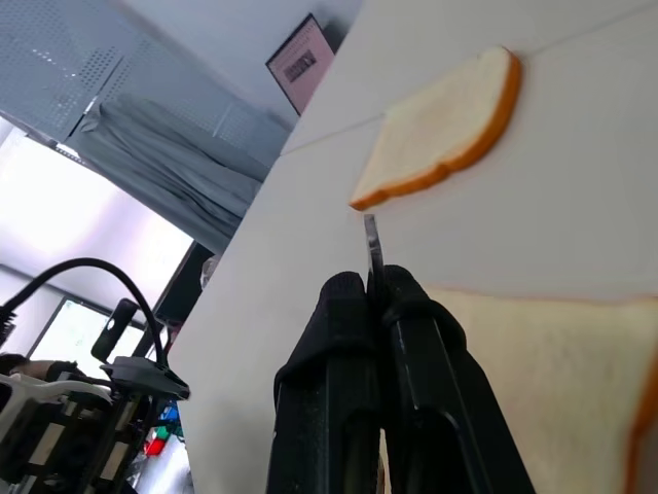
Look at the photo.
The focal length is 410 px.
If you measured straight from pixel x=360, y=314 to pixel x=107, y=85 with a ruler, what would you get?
~1493 millimetres.
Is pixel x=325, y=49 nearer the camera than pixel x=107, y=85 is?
Yes.
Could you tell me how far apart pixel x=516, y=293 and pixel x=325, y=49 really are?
~875 millimetres.
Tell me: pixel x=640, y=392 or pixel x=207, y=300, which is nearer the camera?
Pixel x=640, y=392.
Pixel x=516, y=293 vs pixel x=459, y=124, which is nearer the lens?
Pixel x=516, y=293.
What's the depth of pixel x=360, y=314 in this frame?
~71 millimetres.
